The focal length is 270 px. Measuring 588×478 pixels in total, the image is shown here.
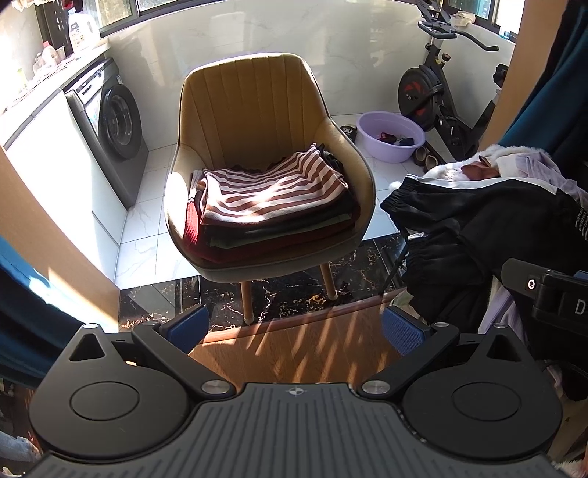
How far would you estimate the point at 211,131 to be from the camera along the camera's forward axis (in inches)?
31.61

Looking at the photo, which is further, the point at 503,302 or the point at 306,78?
the point at 306,78

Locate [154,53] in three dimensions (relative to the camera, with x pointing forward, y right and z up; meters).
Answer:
(1.244, -0.884, 1.176)

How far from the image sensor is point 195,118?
0.76m

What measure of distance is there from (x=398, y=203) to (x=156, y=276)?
108.5 centimetres

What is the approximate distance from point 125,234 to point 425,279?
57.76 inches

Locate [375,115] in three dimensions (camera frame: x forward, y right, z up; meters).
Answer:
(1.711, 0.549, 0.878)

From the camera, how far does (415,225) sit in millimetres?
671

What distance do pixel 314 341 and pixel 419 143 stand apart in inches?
52.49

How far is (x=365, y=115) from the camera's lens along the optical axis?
1.66 meters

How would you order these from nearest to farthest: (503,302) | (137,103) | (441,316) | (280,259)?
(503,302), (441,316), (280,259), (137,103)

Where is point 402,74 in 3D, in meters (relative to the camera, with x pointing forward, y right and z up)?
(1.733, 0.833, 1.302)

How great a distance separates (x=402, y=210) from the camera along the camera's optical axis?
0.69 meters

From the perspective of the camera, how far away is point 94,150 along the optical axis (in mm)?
1064

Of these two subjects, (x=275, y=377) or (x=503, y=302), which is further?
(x=275, y=377)

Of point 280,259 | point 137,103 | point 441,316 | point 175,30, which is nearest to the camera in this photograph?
point 441,316

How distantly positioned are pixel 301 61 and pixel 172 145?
1.40 meters

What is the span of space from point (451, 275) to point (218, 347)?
0.86m

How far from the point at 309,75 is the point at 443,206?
1.876ft

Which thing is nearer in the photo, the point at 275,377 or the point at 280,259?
the point at 280,259

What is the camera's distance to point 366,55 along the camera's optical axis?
158.5 centimetres

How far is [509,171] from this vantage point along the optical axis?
56.6 centimetres

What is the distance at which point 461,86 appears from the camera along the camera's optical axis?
146.7cm
